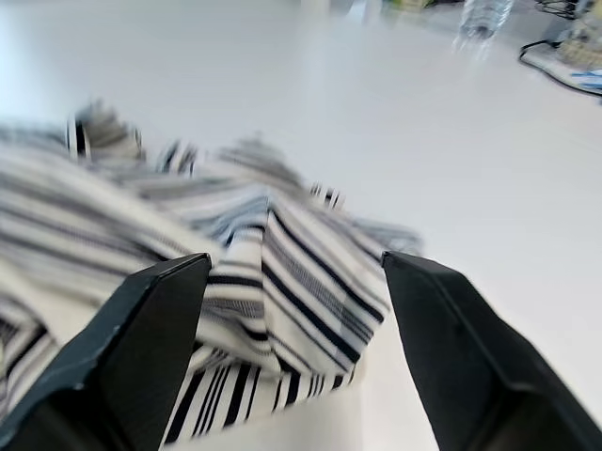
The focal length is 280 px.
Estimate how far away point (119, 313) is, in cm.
6.1
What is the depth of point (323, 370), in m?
0.124
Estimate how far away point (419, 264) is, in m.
0.080
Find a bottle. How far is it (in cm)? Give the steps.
Location: (484, 14)
Edge pixels: (461, 20), (505, 20)
Size in pixels = 505 - 461 = 44 px
Actual size ≈ 7.2 cm
Depth = focal length × actual size / size in pixels = 280 × 7.2 / 44 = 45.8 cm
